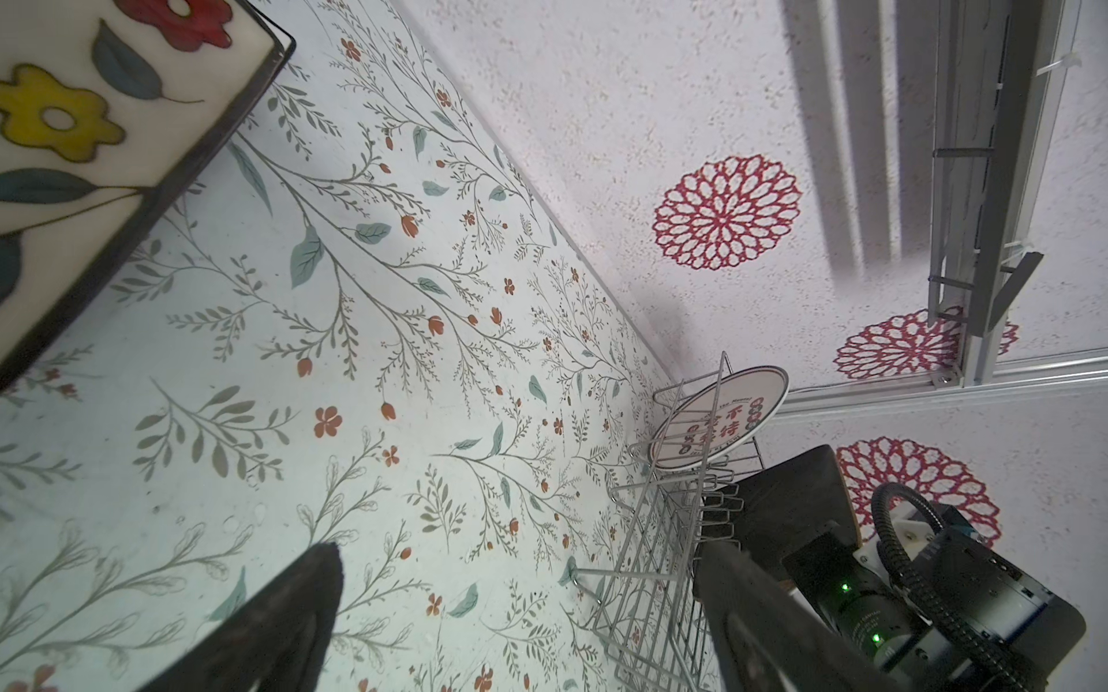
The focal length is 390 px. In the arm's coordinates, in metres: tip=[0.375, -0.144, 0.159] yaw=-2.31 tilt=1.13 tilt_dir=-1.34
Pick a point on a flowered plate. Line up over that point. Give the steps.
Flowered plate: pixel (133, 82)
Where the gripper would land: (264, 541)
Gap right in the picture ≈ -0.097 m
Gap up in the picture ≈ 0.172 m
Picture right, in the arm's axes = (cos(yaw), sin(yaw)) = (cos(-2.31), sin(-2.31)) = (-0.674, -0.739)
Picture up, in the arm's axes = (-sin(yaw), cos(yaw)) = (0.739, -0.674)
Move = gap right × picture right + gap up × picture up = -0.097 × (-0.674, -0.739) + 0.172 × (0.739, -0.674) = (0.192, -0.044) m
Target = tip + move = (0.375, -0.144) + (0.192, -0.044) = (0.567, -0.188) m
Length of the move = √(0.192² + (-0.044)²) = 0.197 m
Lined up before the move (within 0.02 m)? 0.197 ≥ 0.02, so no
